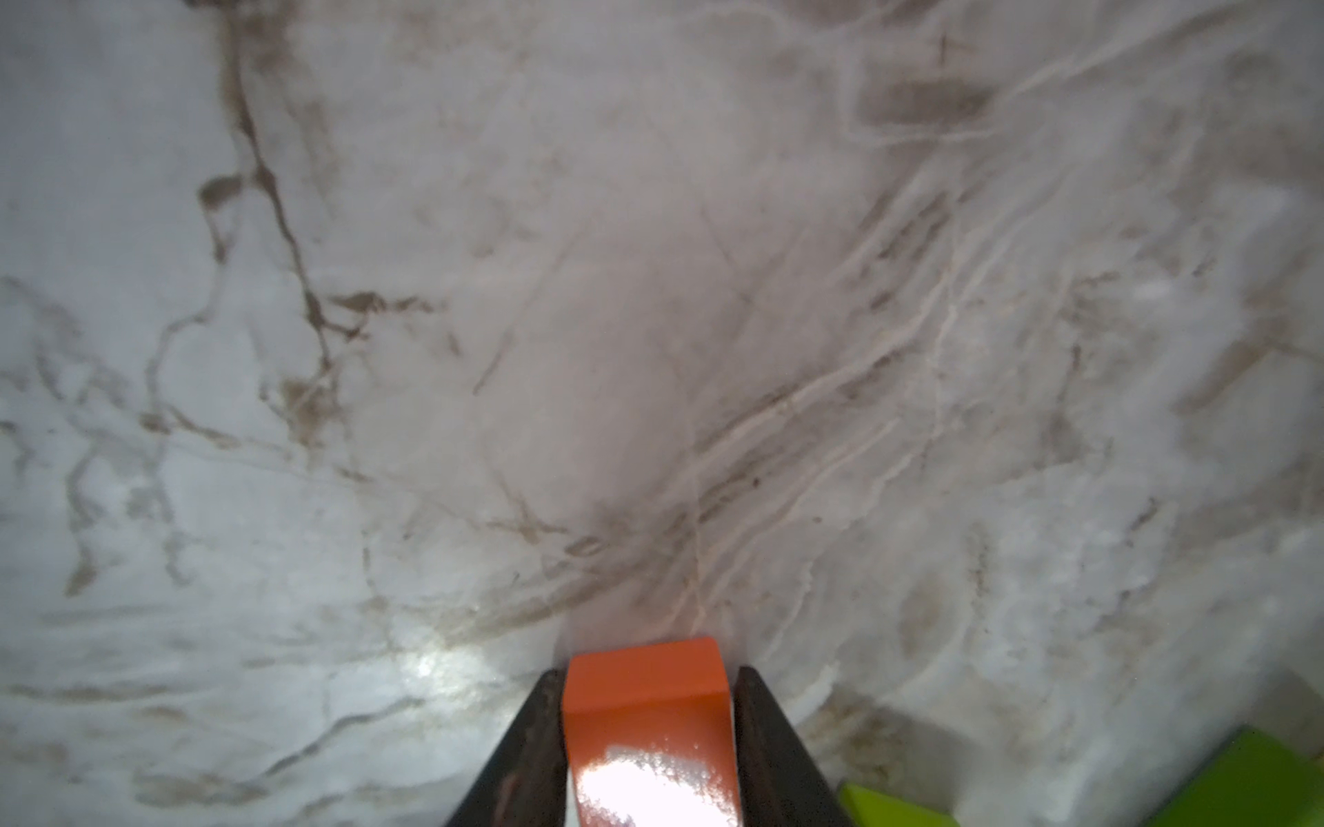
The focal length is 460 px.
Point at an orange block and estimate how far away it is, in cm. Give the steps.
Location: (645, 701)
Edge pixels: (566, 746), (733, 731)
Size in the image = √((733 - 566)² + (746 - 731)²) = 168 px
Physical size ≈ 2.9 cm
Distance = focal length × physical size / size in the image = 460 × 2.9 / 168 = 7.9 cm
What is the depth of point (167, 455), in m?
0.087
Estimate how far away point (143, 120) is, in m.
0.078
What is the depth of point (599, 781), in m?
0.081
